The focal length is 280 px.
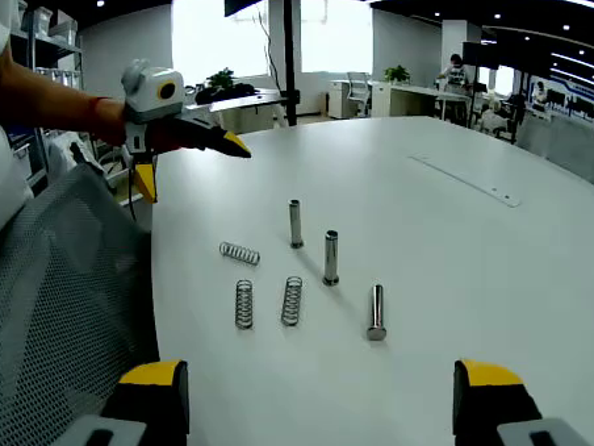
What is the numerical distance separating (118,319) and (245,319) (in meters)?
0.14

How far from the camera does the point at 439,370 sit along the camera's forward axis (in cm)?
17.8

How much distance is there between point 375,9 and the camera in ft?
14.21

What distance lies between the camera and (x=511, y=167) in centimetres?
57.8

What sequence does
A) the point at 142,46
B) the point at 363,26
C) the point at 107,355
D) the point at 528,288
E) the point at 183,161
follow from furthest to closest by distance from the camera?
the point at 363,26
the point at 142,46
the point at 183,161
the point at 528,288
the point at 107,355

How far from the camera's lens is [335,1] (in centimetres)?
405.3

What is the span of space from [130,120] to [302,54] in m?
5.11

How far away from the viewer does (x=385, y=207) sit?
0.41 m

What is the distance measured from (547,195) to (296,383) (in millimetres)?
655

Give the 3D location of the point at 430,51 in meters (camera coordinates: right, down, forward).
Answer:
(3.044, -4.142, 5.139)

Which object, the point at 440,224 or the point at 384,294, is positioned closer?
the point at 384,294

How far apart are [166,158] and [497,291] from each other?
809mm

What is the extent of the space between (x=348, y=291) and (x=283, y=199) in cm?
22.2

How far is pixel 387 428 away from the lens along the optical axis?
14.5 centimetres

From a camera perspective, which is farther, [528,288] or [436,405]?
[528,288]

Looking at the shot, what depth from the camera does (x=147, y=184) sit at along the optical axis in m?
0.26

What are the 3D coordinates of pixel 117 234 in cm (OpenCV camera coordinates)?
(-24.1, 1.3, 31.6)

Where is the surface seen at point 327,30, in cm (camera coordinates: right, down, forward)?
(49.1, -365.2, 433.5)

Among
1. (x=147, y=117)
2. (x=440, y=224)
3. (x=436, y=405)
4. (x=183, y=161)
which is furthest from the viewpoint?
(x=183, y=161)

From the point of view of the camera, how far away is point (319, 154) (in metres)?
0.64

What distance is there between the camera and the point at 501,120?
3.07 meters

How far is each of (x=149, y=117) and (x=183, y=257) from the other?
0.18 metres

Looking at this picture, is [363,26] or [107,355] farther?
[363,26]
